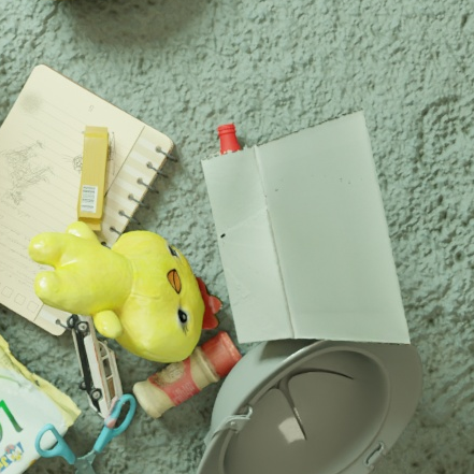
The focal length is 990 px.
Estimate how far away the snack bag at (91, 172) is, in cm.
94.0
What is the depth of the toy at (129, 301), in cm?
90.7
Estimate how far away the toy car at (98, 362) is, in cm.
95.7
